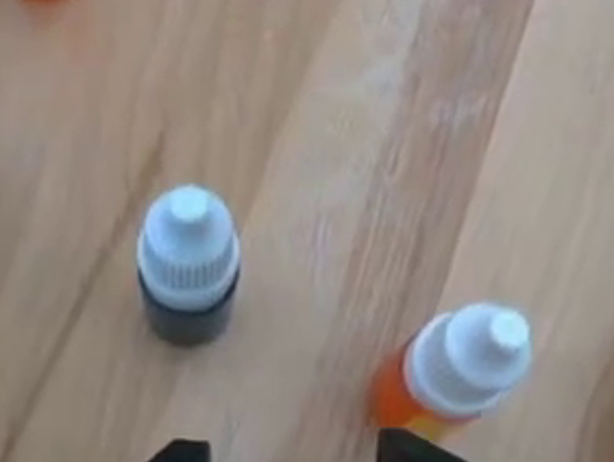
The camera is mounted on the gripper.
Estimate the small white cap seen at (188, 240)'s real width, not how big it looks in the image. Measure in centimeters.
around 1.7 centimeters
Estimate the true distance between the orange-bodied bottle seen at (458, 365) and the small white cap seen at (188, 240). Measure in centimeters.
around 4.8 centimeters
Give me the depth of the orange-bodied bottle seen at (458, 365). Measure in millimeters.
around 116 millimeters
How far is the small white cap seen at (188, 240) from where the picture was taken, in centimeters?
around 11.2 centimeters
